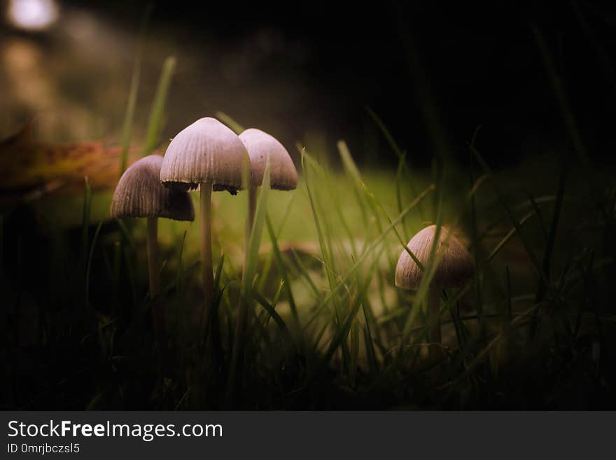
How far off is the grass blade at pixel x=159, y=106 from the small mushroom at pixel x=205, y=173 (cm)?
6 cm

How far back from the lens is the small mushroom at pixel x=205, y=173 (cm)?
16 cm

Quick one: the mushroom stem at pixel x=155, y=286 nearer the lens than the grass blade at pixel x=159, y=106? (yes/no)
yes

